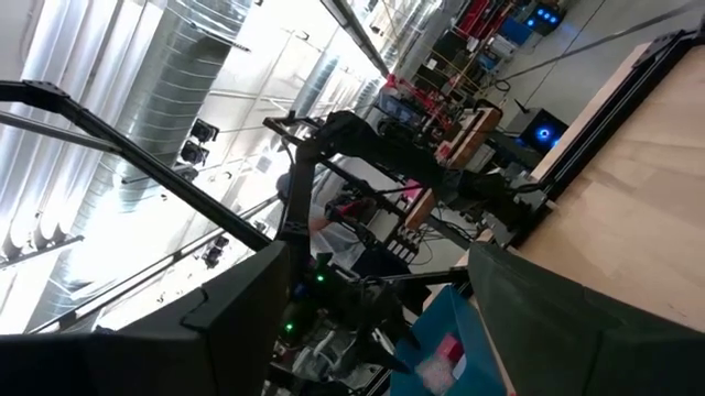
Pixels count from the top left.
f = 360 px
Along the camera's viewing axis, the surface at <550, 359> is 0.07 meters out.
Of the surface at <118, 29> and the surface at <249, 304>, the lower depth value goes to the surface at <249, 304>.
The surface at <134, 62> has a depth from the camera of 2.10 meters.
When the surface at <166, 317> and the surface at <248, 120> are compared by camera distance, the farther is the surface at <248, 120>.
